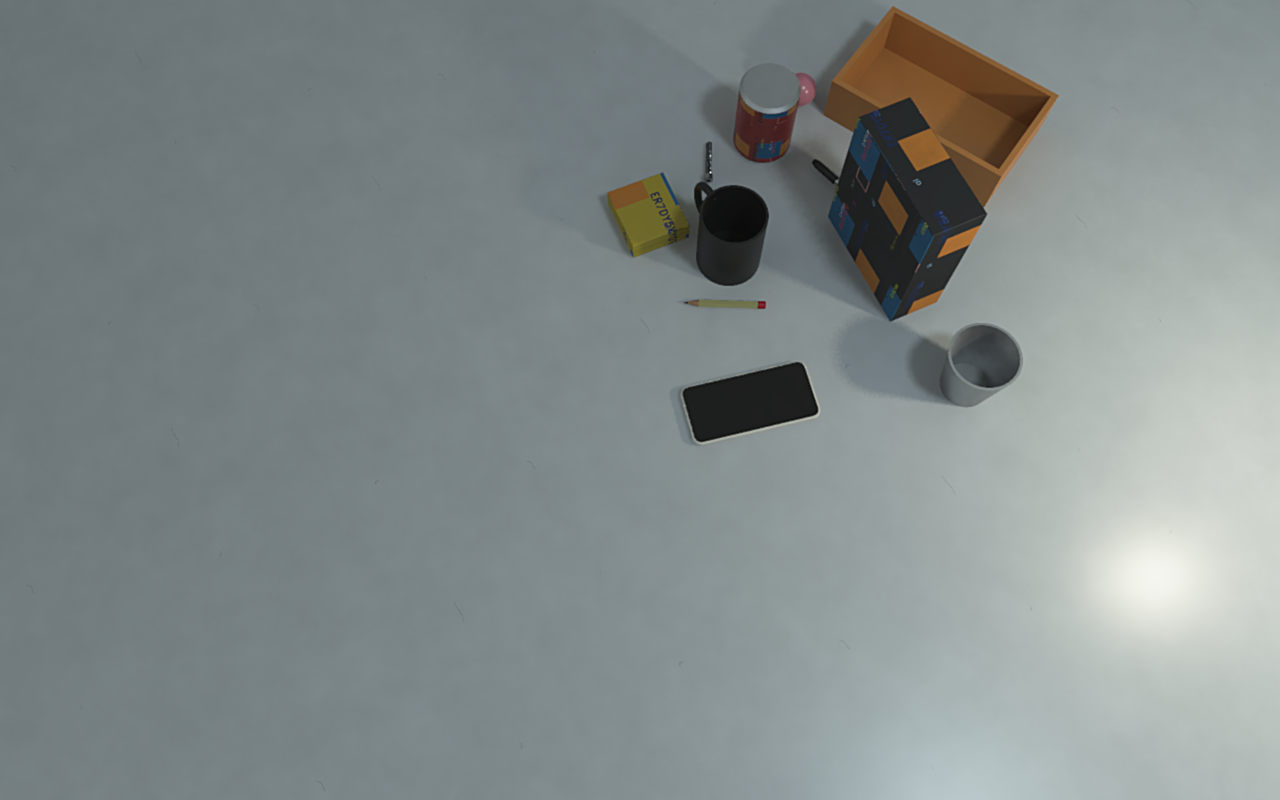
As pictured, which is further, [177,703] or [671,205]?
[671,205]

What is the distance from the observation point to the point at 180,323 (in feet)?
4.05

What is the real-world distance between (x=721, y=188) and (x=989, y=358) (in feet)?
1.20

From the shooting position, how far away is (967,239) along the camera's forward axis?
1087mm

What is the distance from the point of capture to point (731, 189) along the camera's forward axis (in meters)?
1.18

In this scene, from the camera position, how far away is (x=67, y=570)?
1.12m

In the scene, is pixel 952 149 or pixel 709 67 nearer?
pixel 952 149

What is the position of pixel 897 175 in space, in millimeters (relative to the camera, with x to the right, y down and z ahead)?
(269, -234, 1063)

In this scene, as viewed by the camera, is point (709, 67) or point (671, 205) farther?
point (709, 67)

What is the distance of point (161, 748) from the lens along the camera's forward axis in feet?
3.47

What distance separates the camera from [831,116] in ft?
4.35

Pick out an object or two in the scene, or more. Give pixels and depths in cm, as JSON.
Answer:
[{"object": "bin", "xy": [945, 96], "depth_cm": 133.9}, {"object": "pencil", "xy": [728, 303], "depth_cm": 122.6}]

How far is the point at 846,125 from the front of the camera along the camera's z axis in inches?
52.02

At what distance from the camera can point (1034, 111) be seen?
1294mm

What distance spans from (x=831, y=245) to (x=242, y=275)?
730 millimetres

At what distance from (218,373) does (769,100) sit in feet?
2.40

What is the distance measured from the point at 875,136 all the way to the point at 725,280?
0.25 meters

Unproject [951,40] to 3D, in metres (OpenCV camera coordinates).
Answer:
(0.395, -0.456, 1.291)
